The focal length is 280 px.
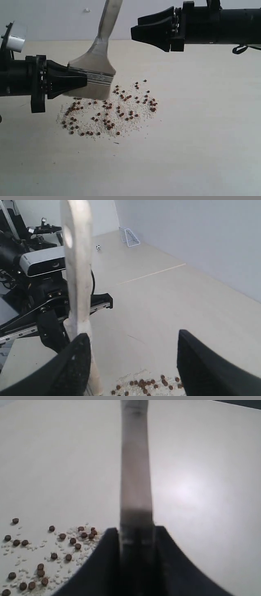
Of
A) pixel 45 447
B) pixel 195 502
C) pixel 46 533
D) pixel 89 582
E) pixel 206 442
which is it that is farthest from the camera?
pixel 206 442

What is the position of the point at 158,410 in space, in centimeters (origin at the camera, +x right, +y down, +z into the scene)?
(7.5, -23.6, 73.5)

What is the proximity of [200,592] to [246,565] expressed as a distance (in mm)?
319

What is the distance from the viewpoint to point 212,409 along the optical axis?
78.6cm

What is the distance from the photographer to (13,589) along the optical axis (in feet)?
0.975

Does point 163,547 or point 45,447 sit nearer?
point 163,547

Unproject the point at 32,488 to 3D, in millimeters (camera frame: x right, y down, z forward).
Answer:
(-148, -15, 423)

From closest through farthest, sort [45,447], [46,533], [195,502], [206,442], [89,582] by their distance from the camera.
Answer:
1. [89,582]
2. [46,533]
3. [195,502]
4. [45,447]
5. [206,442]

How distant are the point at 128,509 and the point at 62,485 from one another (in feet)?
1.195

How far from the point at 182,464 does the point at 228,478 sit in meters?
0.087

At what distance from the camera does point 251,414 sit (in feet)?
2.592

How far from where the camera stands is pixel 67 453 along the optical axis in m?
0.510

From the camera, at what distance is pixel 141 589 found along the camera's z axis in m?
0.089

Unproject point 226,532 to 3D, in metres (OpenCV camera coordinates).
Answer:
(0.136, 0.048, 0.400)

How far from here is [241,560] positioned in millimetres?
363

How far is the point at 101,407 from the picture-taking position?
700 mm

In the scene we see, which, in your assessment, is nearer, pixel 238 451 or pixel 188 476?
pixel 188 476

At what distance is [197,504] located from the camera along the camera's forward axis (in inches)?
17.34

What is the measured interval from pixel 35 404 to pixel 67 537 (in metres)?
0.442

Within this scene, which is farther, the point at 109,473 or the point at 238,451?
the point at 238,451

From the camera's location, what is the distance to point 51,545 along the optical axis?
0.346 meters

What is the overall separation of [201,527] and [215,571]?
7.3 centimetres

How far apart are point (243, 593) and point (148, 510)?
28.7 cm
